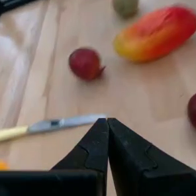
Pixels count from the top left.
Prompt: How much jaw opening does the red-orange-yellow oblong fruit @ <157, 32> require in centimetres?
Response: around 6.5 cm

Prompt: Quick one: depth of the red-orange-yellow oblong fruit @ <157, 32> in centimetres?
Response: around 28.3 cm

Prompt: Longest visible extent of the red-orange-yellow oblong fruit @ <157, 32> in centimetres?
Response: around 11.3 cm

